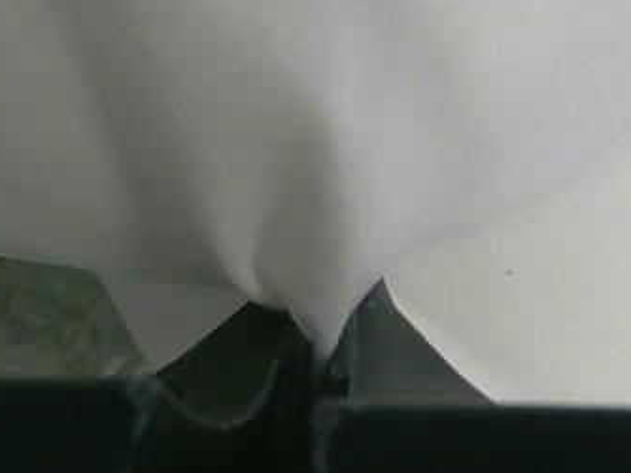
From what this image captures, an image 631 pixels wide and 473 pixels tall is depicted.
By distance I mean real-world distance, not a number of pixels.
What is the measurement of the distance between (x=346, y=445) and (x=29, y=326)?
0.253 metres

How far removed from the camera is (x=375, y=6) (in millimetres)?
142

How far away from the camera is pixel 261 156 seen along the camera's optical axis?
13.6cm

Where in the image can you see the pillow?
(333, 50)

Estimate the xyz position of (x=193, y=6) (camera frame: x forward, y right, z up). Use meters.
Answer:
(0.134, -0.022, 0.042)

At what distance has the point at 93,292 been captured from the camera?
281mm

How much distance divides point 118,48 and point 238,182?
1.32 inches

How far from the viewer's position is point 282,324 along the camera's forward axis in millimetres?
101

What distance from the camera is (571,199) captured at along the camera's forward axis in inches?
6.84

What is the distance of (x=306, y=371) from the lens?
0.287 feet

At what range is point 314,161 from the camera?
0.445 ft

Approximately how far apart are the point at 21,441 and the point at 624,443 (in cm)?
2.7

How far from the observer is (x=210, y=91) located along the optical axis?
13.5cm

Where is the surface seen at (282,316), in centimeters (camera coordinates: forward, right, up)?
(10.4, -0.4, -1.1)

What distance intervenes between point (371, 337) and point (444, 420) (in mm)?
62
